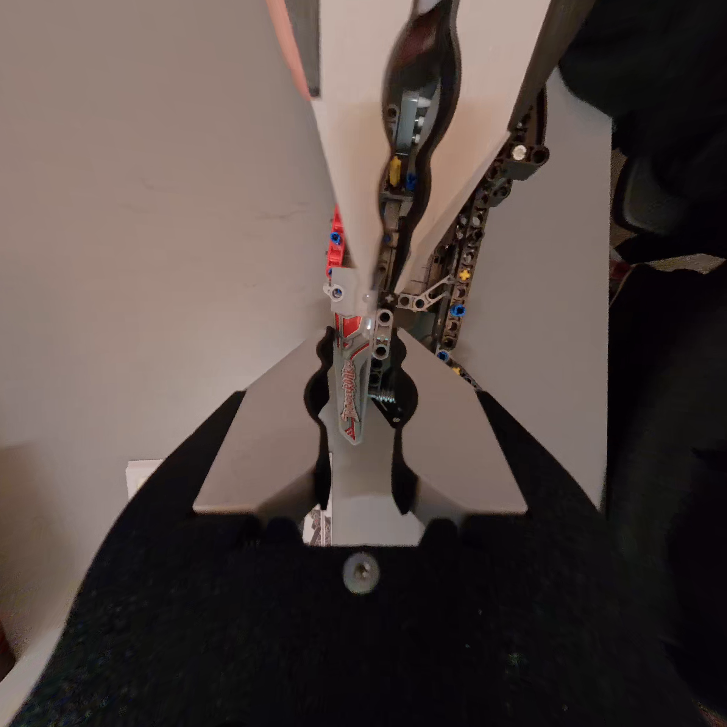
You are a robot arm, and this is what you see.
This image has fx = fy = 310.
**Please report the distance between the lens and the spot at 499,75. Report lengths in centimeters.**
8.9 cm

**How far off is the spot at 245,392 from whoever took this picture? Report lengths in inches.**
3.7 in

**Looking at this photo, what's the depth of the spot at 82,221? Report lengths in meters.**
0.167 m

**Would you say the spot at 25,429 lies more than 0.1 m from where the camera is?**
yes

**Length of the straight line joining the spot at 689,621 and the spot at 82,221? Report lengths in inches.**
17.6 in

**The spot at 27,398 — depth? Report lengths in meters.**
0.176 m

